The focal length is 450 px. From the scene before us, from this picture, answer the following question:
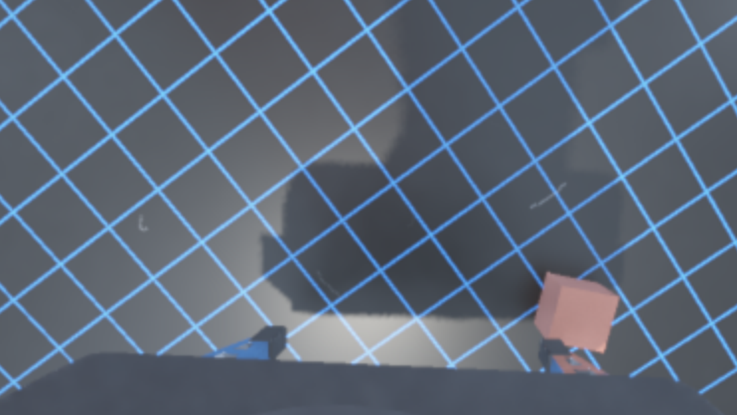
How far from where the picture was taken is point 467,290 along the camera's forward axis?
176 mm

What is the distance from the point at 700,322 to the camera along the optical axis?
0.16 m

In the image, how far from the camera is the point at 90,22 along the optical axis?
0.19m

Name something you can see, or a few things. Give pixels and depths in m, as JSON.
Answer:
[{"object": "block", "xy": [577, 312], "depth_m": 0.149}]

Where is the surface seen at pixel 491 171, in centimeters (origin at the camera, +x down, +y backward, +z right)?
(-1.3, -17.1, 5.0)

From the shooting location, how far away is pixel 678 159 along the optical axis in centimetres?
16.0

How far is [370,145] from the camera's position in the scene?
178 mm

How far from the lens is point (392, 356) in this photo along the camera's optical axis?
0.598 feet

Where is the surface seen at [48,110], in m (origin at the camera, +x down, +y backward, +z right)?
(-0.033, -0.194, -0.112)

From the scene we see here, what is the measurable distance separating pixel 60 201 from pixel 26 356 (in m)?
0.07

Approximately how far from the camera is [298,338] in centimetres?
18.7

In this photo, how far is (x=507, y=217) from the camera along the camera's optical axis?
171 mm
